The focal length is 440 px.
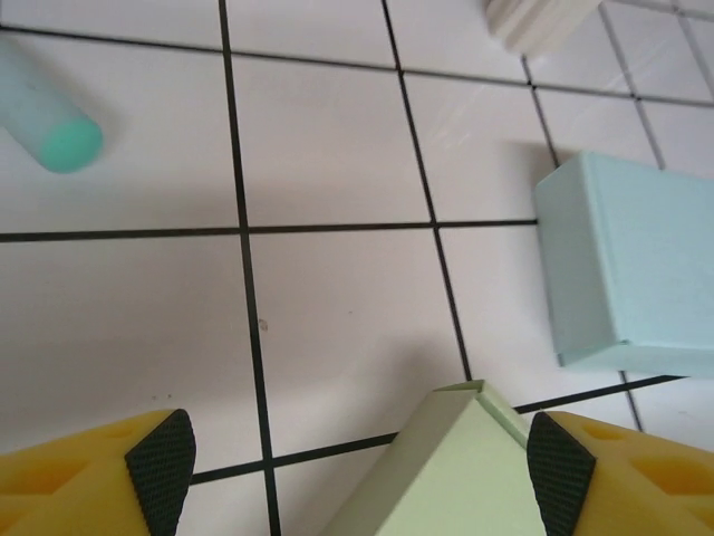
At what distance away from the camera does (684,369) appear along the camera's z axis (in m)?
0.243

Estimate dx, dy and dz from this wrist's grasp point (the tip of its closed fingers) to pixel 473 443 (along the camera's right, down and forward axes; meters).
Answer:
(0.043, 0.030, 0.070)

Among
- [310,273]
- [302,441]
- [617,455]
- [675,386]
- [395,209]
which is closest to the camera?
[617,455]

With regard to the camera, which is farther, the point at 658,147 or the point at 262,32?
the point at 658,147

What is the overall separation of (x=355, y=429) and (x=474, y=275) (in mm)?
102

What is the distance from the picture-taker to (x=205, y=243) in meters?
0.194

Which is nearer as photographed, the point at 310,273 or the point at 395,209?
the point at 310,273

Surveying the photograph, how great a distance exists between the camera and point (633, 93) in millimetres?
333

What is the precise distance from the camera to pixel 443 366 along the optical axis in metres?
0.213

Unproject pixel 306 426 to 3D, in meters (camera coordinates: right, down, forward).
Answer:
(-0.020, 0.065, 0.184)

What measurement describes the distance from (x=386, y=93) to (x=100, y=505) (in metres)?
0.241

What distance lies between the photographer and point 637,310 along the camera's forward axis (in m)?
0.207

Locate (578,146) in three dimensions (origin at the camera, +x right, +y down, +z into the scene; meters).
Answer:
(0.150, -0.083, 0.294)

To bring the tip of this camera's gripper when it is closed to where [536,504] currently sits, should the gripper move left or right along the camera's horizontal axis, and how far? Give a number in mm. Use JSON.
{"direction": "right", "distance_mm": 66}

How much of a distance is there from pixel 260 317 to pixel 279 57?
0.144 meters

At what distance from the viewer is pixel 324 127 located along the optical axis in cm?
23.3

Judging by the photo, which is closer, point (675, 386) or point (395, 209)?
point (395, 209)

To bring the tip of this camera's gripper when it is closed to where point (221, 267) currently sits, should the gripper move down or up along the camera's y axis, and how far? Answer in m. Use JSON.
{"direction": "up", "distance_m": 0.036}

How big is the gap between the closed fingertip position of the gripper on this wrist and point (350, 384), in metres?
0.103

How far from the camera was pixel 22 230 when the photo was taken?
0.566 ft

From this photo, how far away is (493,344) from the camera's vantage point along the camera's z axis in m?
0.225

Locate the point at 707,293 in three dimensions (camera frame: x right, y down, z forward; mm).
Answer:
(183, 12, 226)

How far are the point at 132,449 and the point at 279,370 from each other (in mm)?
116

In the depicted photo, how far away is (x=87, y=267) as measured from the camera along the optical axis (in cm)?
17.6

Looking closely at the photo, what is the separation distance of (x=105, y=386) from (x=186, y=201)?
0.274 ft

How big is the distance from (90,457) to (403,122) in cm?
22.5

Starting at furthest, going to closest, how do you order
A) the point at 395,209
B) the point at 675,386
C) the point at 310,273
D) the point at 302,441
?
the point at 675,386, the point at 395,209, the point at 310,273, the point at 302,441
